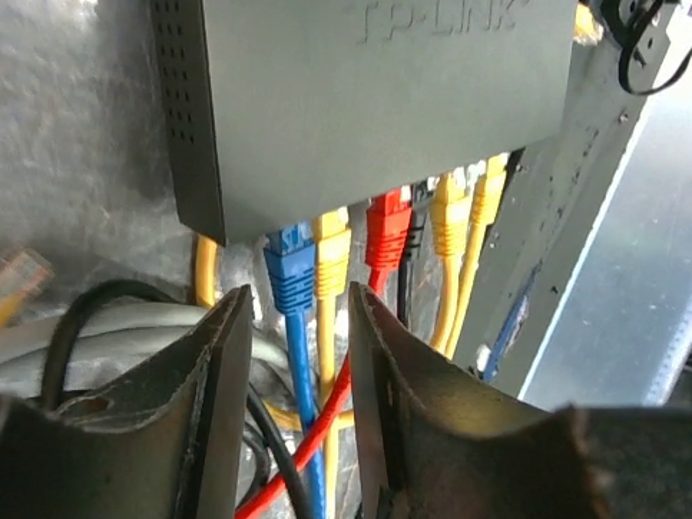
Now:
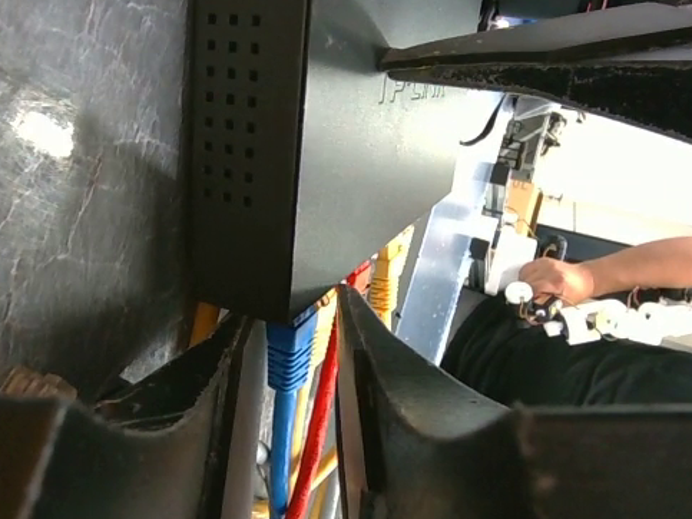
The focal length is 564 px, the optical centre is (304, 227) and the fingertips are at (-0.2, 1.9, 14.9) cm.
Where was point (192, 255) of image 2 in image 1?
[173, 177]
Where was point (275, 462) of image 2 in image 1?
[296, 371]
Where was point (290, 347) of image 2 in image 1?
[280, 272]
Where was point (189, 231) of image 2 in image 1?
[170, 159]
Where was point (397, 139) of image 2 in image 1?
[408, 79]
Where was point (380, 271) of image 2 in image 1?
[437, 215]
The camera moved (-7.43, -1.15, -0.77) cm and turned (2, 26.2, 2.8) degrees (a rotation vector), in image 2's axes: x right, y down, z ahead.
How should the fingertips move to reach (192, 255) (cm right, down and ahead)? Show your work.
Same point in image 1: (173, 177)
Lens distortion: small
Corrected for the turn = (173, 177) rotated by (-2, -26.2, -2.8) degrees = (-159, 202)
Parallax in x = -159 - 192 = -351 px
Pixels from centre = -159 - 304 = -463 px
Depth = (focal length * move right - pixels from centre * move ahead) / parallax = (564 * (-7.43) - (-463) * (-0.77)) / (-351) = (-4190.52 - 356.51) / (-351) = -4547.03 / (-351) = 13.0 cm
Right of the camera = (x - centre x) * depth / focal length = (192 - 304) * 13.0 / 564 = -2.6 cm
Down from the camera = (y - centre y) * depth / focal length = (255 - 227) * 13.0 / 564 = 0.6 cm
Offset = (right, down, depth) - fingertips = (-2.6, 0.6, 13.0) - (-0.2, 1.9, 14.9) = (-2.4, -1.3, -1.9) cm
Between the fingers? no
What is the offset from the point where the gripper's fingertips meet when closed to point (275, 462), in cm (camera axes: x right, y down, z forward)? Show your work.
Same point in image 1: (296, 371)
Lens distortion: small
Corrected for the turn = (296, 371) rotated by (-2, -26.2, -2.8) degrees = (24, 418)
Parallax in x = 24 - 275 = -251 px
Pixels from centre = 24 - 304 = -280 px
Depth = (focal length * move right - pixels from centre * move ahead) / parallax = (564 * (-7.43) - (-280) * (-0.77)) / (-251) = (-4190.52 - 215.6) / (-251) = -4406.12 / (-251) = 17.6 cm
Right of the camera = (x - centre x) * depth / focal length = (275 - 304) * 17.6 / 564 = -0.9 cm
Down from the camera = (y - centre y) * depth / focal length = (462 - 227) * 17.6 / 564 = 7.3 cm
Offset = (right, down, depth) - fingertips = (-0.9, 7.3, 17.6) - (-0.2, 1.9, 14.9) = (-0.7, 5.4, 2.7) cm
Between the fingers? no
